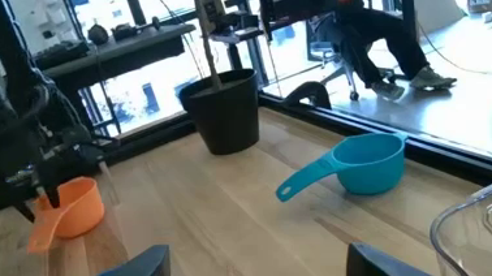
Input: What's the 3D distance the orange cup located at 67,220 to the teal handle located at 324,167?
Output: 12.4 inches
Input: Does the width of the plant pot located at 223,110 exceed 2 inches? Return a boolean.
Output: true
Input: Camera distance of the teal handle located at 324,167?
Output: 16.5 inches
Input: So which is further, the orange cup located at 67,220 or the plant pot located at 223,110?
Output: the plant pot
